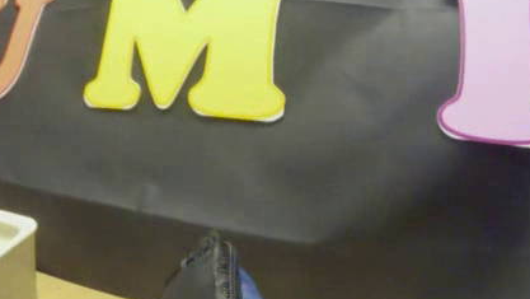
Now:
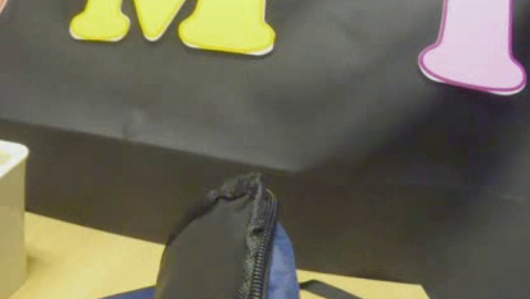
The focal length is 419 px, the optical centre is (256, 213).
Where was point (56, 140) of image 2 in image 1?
[74, 212]
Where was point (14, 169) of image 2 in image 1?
[23, 243]
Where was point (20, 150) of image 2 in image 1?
[29, 224]
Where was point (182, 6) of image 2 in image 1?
[190, 72]
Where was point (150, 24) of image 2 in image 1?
[160, 91]
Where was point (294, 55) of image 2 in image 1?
[306, 118]
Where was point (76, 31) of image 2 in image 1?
[90, 98]
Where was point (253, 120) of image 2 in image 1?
[268, 189]
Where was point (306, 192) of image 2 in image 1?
[326, 263]
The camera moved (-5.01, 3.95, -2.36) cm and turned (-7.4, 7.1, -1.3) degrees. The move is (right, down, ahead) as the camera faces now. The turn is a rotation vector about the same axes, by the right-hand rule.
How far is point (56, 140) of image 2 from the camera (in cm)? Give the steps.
Match in image 1: (74, 212)
Lens distortion: too large to triangulate
Depth by eye ≈ 65.4 cm
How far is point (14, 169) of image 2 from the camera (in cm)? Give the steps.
Match in image 1: (23, 243)
Lens distortion: too large to triangulate
Depth by eye ≈ 41.9 cm
